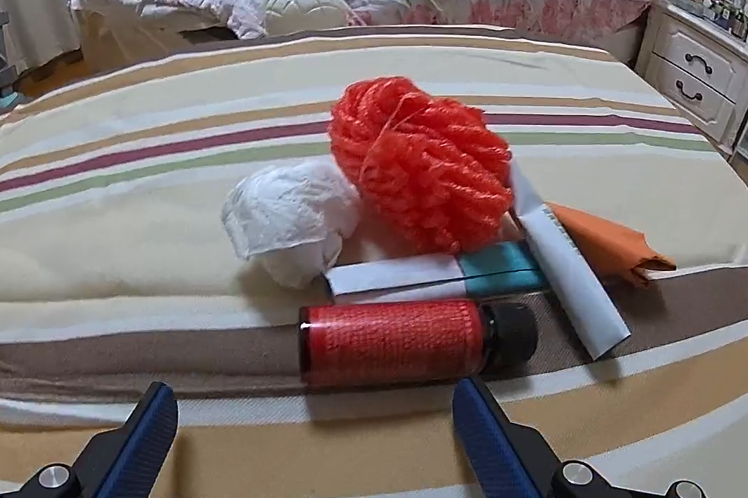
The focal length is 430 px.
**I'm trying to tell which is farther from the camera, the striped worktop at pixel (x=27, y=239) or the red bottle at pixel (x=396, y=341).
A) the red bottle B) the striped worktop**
B

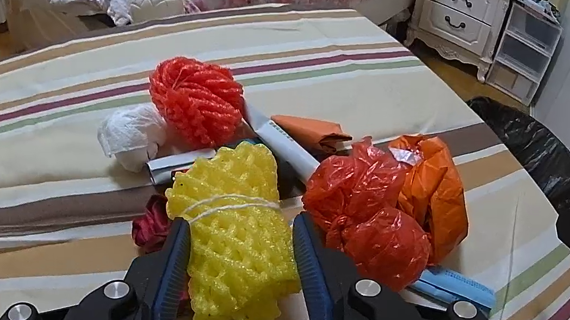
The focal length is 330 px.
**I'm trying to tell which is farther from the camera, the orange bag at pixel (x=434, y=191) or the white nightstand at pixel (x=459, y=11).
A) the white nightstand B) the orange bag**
A

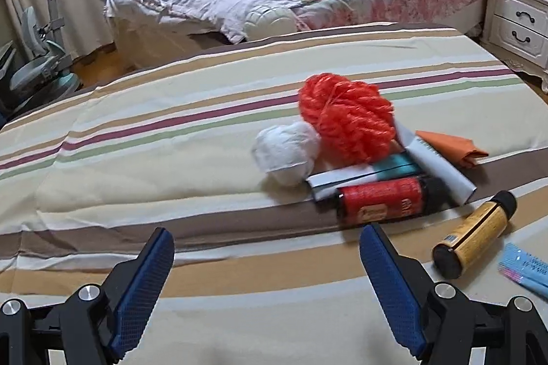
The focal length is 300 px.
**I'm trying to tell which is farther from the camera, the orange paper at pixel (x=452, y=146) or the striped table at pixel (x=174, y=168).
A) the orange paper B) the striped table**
B

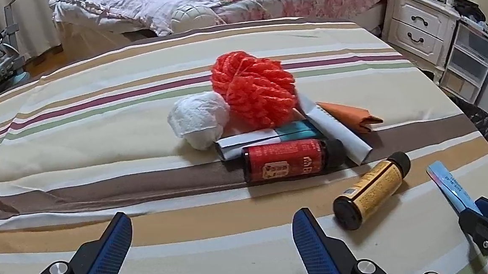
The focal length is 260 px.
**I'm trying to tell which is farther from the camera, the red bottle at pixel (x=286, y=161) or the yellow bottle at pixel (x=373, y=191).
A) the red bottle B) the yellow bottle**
A

